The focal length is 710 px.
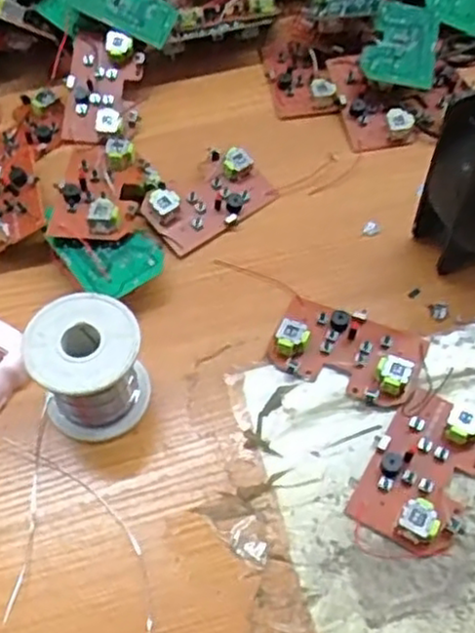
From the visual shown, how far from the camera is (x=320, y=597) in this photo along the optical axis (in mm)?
364

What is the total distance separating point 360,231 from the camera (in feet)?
1.678

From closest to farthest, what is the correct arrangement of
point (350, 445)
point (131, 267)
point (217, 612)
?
point (217, 612), point (350, 445), point (131, 267)

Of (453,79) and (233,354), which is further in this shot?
(453,79)

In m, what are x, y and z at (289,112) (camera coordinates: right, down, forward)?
(0.041, -0.164, 0.578)

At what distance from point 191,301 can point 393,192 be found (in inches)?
6.99

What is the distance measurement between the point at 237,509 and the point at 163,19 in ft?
1.320

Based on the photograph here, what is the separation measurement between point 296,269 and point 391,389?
11.1 centimetres

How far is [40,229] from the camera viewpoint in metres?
0.470

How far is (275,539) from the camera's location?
1.252 ft

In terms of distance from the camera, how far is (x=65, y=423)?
41.8 centimetres

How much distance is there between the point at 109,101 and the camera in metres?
0.559

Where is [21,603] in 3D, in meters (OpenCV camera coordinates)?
(-0.113, 0.150, 0.365)

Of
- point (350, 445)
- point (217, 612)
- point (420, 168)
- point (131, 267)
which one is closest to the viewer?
point (217, 612)

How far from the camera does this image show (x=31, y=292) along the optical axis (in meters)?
0.477

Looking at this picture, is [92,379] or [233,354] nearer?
[92,379]

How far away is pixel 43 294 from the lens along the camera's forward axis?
1.560 feet

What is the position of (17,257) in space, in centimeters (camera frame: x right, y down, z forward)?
(-15.3, -4.0, 48.7)

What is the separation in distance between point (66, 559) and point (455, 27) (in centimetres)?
53.4

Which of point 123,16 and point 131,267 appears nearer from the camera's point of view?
point 131,267

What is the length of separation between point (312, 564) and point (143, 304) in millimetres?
200

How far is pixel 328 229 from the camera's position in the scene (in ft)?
1.687

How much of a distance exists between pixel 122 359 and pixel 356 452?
0.146 metres
